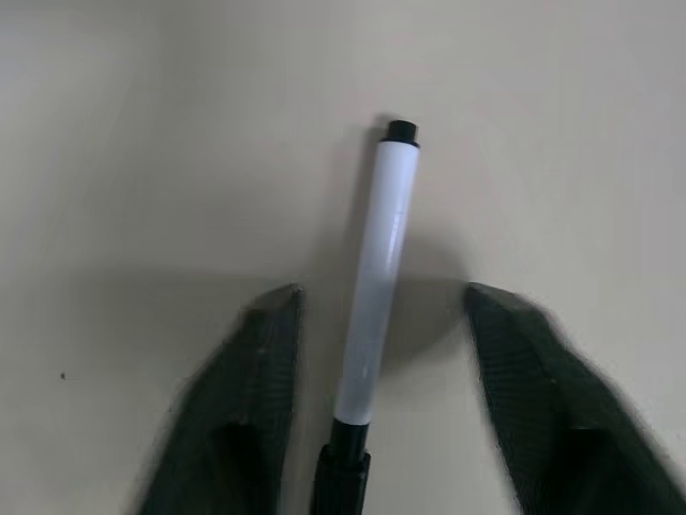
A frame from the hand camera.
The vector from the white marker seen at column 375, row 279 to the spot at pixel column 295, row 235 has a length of 23 mm.
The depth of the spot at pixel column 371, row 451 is 103 mm.
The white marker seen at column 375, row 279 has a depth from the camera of 99 mm.
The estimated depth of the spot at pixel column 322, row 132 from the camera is 105 mm.
